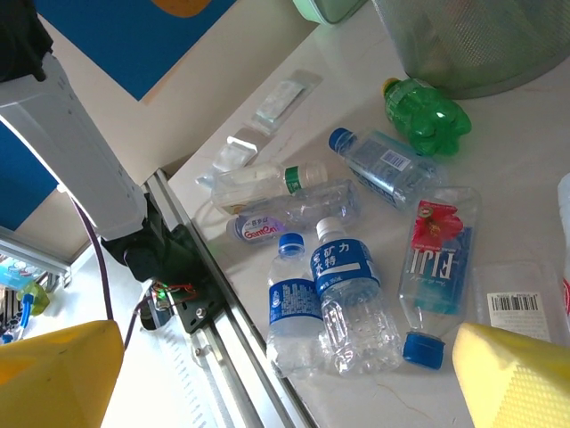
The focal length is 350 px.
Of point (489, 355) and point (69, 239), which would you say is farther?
point (69, 239)

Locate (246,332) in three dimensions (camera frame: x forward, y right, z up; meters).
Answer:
(0.430, -0.045, -0.145)

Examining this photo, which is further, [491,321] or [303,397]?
[303,397]

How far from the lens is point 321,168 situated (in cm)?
46.2

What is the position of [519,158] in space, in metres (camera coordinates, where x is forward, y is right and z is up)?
(0.358, 0.244, 0.057)

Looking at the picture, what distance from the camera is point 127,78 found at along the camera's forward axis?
2.107 feet

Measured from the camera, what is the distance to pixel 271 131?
0.61 metres

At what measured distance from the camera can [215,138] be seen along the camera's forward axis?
699 millimetres

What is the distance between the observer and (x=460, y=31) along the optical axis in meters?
0.35

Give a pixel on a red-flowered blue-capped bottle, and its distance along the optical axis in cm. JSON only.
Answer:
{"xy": [436, 259], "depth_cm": 29.8}

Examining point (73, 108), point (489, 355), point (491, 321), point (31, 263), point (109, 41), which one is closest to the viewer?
point (489, 355)

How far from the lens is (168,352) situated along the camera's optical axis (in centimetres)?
48.4

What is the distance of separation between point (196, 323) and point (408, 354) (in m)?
0.29

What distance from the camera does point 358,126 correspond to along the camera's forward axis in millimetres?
505

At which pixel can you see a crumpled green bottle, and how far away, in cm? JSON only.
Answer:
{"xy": [427, 116], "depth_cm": 36.5}

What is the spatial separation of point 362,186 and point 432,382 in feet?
0.76

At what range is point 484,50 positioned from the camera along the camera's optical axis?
0.36 meters

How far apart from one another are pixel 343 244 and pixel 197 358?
0.25 meters

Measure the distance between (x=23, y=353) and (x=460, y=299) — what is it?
29.3cm
